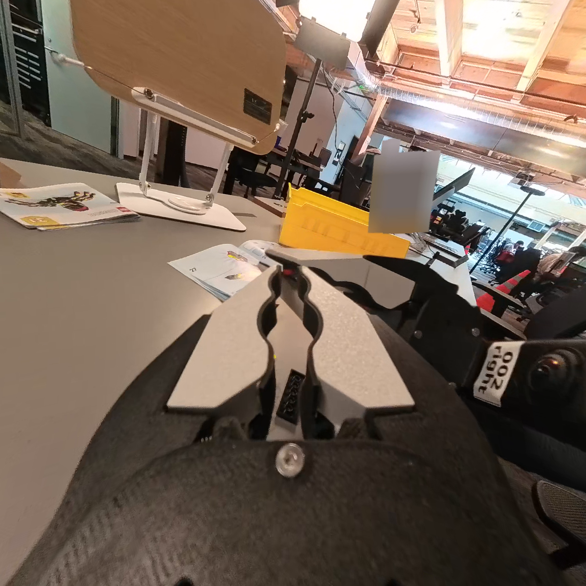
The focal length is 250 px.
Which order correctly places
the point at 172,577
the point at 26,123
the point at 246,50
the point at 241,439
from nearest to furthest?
the point at 172,577 < the point at 241,439 < the point at 246,50 < the point at 26,123

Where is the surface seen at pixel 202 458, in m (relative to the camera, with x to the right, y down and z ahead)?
(-0.018, 0.034, 0.050)

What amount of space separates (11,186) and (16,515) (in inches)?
15.65

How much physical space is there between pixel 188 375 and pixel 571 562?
2.999 ft

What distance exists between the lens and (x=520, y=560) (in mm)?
40

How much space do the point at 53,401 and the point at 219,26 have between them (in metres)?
0.56

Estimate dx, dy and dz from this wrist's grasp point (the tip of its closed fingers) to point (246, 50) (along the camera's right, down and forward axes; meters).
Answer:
(-0.085, -0.424, 0.293)

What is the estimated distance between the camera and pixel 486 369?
15.7 centimetres

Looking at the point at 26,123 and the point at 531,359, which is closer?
the point at 531,359

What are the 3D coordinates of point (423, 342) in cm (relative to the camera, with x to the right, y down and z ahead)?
(8.7, 3.3, 16.3)

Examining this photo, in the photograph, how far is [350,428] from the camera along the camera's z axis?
2.32 inches

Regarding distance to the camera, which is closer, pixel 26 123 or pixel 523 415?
pixel 523 415

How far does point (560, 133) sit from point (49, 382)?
6798mm

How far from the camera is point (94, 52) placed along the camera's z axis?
1.025 feet

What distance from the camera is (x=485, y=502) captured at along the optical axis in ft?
0.16

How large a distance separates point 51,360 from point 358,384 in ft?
0.65

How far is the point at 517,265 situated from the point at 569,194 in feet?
6.76

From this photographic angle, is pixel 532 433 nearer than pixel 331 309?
No

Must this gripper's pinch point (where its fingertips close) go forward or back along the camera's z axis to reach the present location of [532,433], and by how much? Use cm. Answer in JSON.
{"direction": "forward", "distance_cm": 6.6}

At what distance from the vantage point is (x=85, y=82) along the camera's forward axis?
3.07 m

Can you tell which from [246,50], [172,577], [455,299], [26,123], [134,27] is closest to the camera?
[172,577]

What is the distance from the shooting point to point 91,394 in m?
0.15

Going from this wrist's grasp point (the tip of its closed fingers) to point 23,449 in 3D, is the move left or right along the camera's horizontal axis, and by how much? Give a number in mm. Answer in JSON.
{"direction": "left", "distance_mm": 131}

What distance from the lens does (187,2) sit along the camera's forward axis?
36.5 centimetres

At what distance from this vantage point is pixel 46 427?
0.13 metres

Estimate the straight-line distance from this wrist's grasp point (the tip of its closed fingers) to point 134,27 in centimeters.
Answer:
44.2

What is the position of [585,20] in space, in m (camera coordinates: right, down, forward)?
(3.542, -3.297, 2.980)
